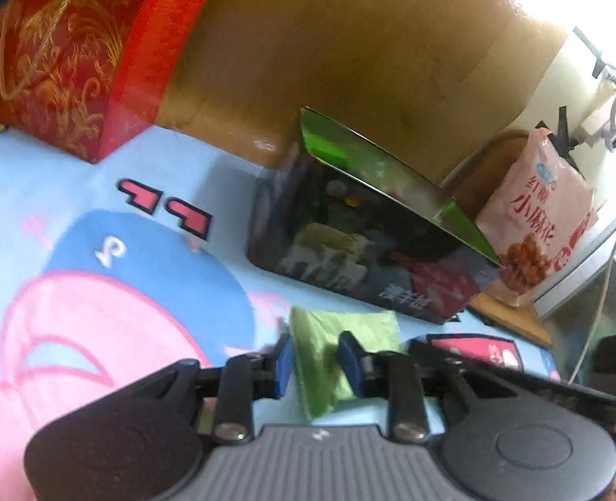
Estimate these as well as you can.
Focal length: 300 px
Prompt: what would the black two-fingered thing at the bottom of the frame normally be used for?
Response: It's a gripper, used for grasping and moving objects.

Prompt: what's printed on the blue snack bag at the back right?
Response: The bag at the back right is pink, not blue, and it has red Chinese characters and a picture of brown snacks on it.

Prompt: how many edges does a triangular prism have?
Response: 9

Prompt: Say the depth of the spot at column 353, row 57. Answer in cm.
Response: 25.3 centimetres

Prompt: Pick the farther one: the open box at column 365, row 243 or the spot at column 369, row 437.
Response: the open box at column 365, row 243

Prompt: How far away does the mat at column 110, row 276 sit from the point where this was shot? Answer in cm.
Response: 13.4 centimetres

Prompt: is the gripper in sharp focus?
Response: no, it's a bit blurry

